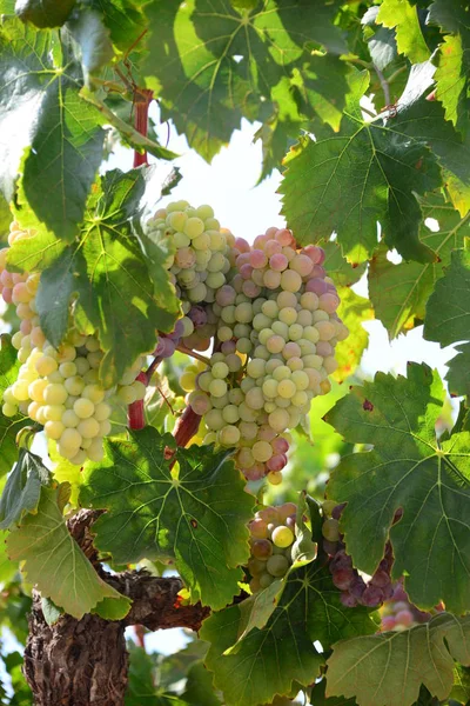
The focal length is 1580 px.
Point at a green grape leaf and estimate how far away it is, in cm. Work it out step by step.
Pixel: (105, 277)
Edges: (102, 178), (114, 383)
Size in the image = sqrt((114 - 102)^2 + (383 - 178)^2) = 205 px
True size: about 13.5 cm
Distance = focal length * true size / size in the image = 1580 * 13.5 / 205 = 104.0 cm
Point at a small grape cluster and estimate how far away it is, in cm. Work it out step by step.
Pixel: (268, 351)
Edges: (247, 478), (291, 233)
Size in the image = sqrt((291 - 247)^2 + (478 - 233)^2) = 249 px
True size: about 17.5 cm
Distance = focal length * true size / size in the image = 1580 * 17.5 / 249 = 111.0 cm
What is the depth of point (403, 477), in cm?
112.1
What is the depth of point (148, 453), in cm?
113.7
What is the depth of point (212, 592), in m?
1.123
